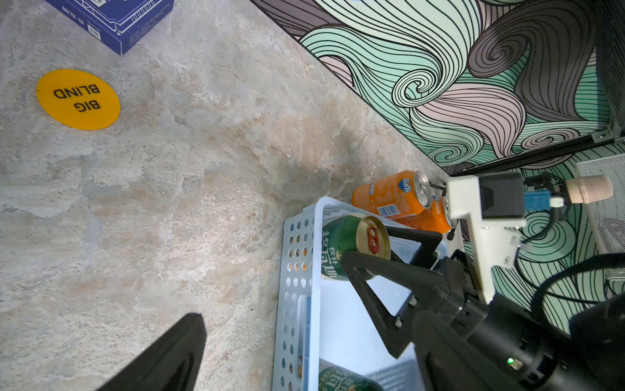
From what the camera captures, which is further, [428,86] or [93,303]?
[428,86]

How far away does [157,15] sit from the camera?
0.752 feet

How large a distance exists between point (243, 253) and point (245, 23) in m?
0.309

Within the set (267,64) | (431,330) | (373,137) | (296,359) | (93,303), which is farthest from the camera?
(373,137)

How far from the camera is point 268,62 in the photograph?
0.335 m

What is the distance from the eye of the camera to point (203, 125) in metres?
0.250

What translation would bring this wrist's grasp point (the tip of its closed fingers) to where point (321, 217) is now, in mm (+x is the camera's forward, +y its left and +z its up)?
(128, -13, 33)

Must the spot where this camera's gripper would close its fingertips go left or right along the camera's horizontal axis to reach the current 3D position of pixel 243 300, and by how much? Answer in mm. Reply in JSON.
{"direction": "left", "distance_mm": 71}

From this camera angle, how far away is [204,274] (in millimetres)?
219

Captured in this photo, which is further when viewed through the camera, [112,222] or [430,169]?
[430,169]

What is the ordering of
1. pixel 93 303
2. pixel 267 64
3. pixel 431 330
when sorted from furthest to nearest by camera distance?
1. pixel 267 64
2. pixel 93 303
3. pixel 431 330

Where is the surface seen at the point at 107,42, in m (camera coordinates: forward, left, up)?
(0.201, 0.185, 0.135)

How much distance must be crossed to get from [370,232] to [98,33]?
0.303 m

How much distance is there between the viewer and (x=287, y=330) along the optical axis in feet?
0.762

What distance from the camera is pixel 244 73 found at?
0.301 m

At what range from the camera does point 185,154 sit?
0.756 feet

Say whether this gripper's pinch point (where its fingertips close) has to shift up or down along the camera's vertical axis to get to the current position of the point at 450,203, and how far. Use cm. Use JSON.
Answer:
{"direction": "up", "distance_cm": 4.7}

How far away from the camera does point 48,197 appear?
163mm

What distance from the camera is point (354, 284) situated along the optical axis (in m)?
0.200

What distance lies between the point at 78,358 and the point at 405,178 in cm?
37.1

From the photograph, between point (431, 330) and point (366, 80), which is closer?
point (431, 330)

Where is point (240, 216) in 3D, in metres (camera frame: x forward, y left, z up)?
(0.255, 0.079, -0.019)

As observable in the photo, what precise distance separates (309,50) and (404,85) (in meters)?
0.237

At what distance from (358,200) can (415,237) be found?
0.121m

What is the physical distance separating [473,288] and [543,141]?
2.605 ft

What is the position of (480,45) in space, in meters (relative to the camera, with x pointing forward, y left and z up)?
(0.425, -0.335, 0.281)

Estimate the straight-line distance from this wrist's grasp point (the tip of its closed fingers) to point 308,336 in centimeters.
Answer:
11.3
